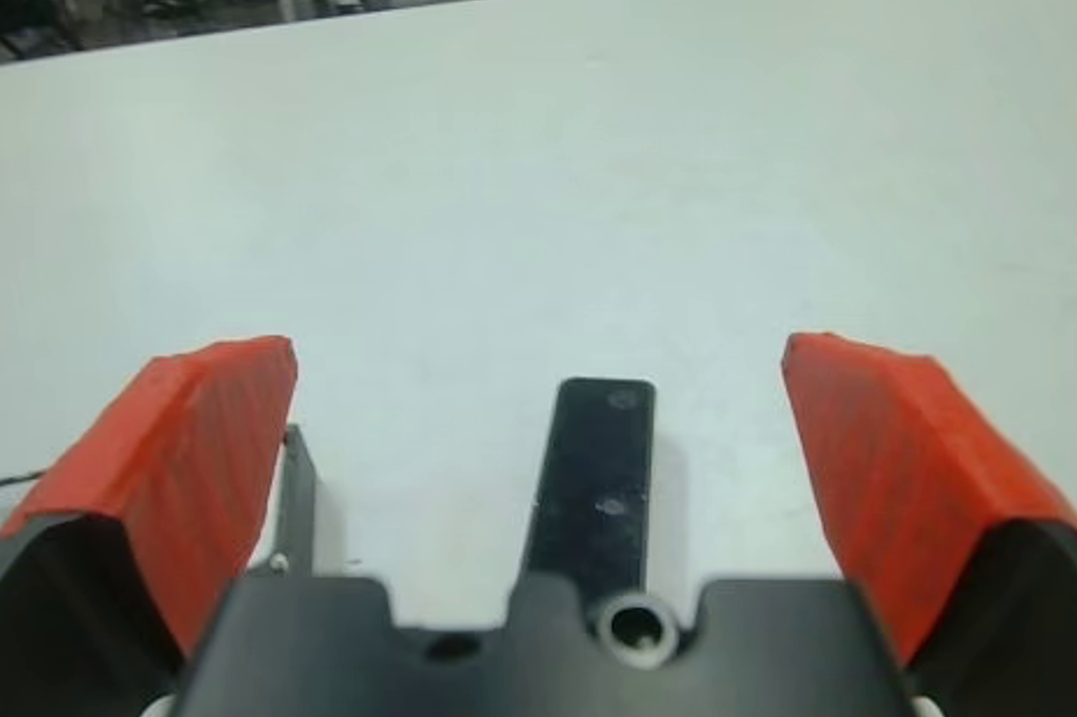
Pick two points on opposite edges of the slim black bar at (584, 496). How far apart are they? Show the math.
True size ~ 2.6 cm
Endpoints: (539, 487), (648, 509)
Apparent size = sqrt((648 - 539)**2 + (509 - 487)**2) = 111 px
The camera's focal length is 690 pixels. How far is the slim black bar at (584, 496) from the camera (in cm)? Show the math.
Depth = focal length * true size / apparent size = 690 * 2.6 / 111 = 16.2 cm
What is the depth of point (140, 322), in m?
0.263
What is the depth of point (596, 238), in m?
0.280
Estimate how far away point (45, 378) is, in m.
0.241
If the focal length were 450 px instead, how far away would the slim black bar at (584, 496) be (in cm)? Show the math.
Depth = focal length * true size / apparent size = 450 * 2.6 / 111 = 10.5 cm
